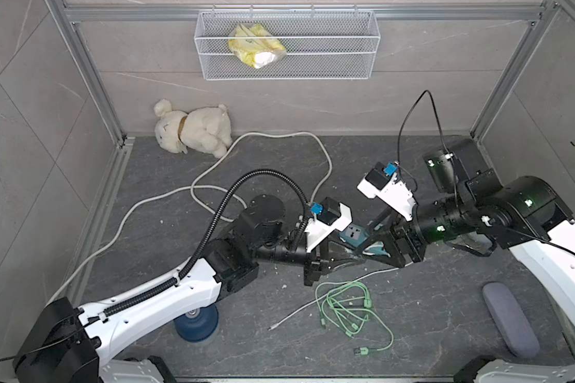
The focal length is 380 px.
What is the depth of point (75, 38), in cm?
97.5
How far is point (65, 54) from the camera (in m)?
0.986
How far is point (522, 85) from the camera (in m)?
1.079
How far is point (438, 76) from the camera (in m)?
1.097
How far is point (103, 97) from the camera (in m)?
1.135
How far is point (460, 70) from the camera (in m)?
1.089
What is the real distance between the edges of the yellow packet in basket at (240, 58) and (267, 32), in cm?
10.1
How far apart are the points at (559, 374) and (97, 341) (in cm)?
59.8
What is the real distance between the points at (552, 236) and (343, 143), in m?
0.813
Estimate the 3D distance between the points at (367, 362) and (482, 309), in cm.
30.6
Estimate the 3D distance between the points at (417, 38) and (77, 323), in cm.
99.0
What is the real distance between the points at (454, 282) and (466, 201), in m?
0.523
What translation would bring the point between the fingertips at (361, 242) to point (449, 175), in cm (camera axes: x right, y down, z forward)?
9.2, -11.5, -12.3
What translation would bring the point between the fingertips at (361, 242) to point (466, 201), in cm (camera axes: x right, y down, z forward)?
10.3, -8.3, -14.7
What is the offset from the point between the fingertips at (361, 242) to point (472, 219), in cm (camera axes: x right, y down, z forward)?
10.6, -6.0, -15.6
